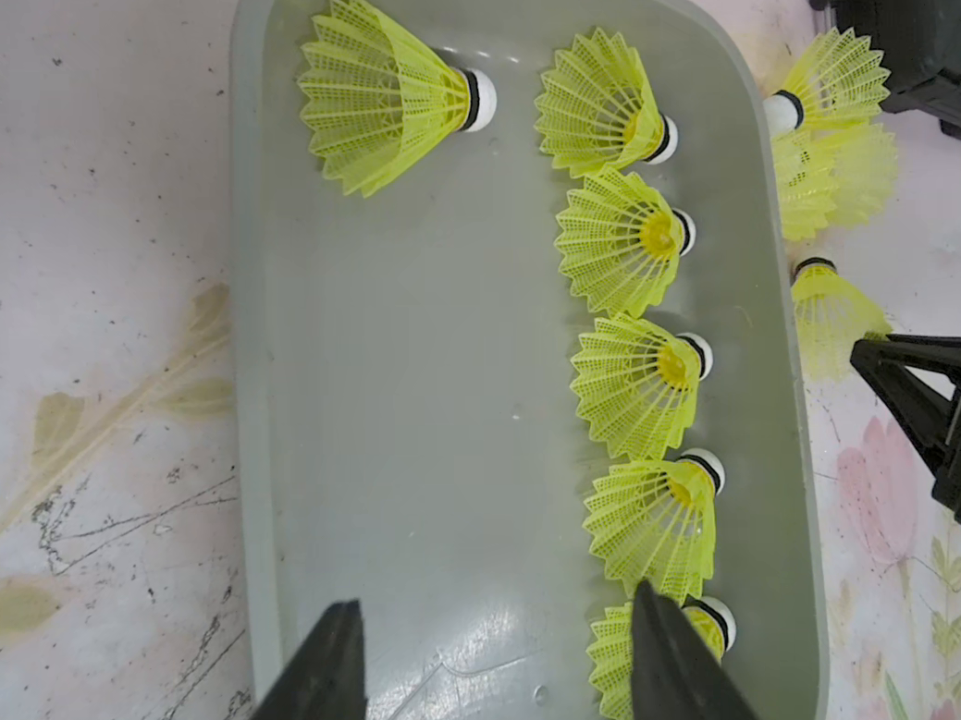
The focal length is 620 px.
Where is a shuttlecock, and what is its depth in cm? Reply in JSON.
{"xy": [387, 97], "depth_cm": 22.5}
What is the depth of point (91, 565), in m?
0.200
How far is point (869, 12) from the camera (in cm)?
45.5
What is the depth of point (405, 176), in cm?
26.9
